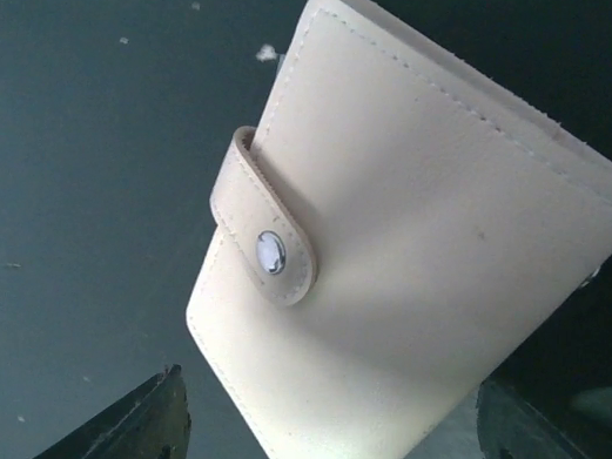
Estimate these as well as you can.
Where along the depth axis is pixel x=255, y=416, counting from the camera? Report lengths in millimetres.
Along the camera's viewing axis, pixel x=255, y=416 is 119 millimetres out.
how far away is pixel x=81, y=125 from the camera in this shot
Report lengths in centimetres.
The estimated depth of pixel x=81, y=125 from the camera is 21.1 centimetres.
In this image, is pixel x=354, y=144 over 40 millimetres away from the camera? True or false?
True.
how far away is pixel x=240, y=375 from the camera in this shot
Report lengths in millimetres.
Pixel x=240, y=375 appears at a camera distance of 121 millimetres.
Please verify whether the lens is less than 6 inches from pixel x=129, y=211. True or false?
False.
